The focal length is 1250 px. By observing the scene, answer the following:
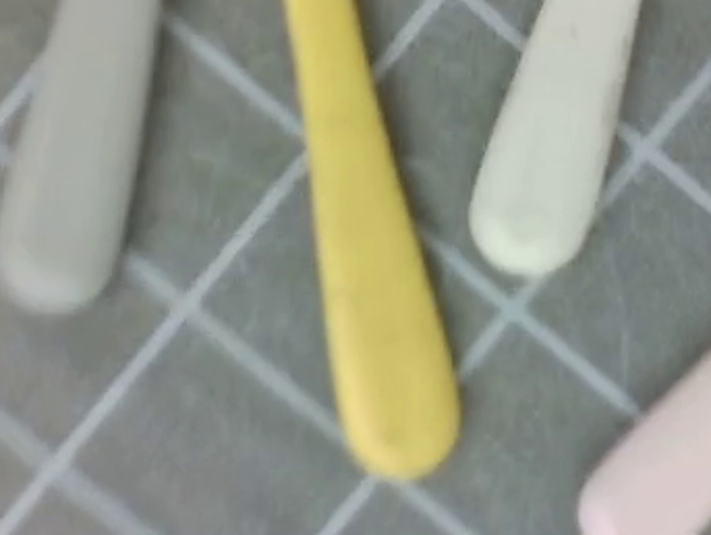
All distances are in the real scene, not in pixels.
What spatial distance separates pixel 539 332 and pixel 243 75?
7.3 centimetres

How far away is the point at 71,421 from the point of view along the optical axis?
0.237 metres

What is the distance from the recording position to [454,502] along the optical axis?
9.18 inches

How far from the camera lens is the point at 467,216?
0.233 metres

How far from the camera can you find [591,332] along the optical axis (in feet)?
0.762

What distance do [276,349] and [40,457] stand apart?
48mm

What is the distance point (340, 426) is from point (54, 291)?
0.187 feet

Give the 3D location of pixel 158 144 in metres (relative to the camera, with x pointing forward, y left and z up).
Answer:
(0.237, 0.036, 0.023)

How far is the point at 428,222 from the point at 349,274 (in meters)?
0.020

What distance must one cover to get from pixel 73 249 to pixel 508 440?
0.284 feet

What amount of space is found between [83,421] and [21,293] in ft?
0.086

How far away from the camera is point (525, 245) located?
0.226 metres

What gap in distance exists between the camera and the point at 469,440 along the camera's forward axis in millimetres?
233

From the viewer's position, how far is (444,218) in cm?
23.4

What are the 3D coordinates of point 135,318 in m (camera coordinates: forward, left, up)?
(0.236, 0.041, -0.010)

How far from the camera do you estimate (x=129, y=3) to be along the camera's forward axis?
230 millimetres

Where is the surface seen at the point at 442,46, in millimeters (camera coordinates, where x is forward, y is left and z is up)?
(235, -16, 41)

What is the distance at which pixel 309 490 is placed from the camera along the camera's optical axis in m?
0.235
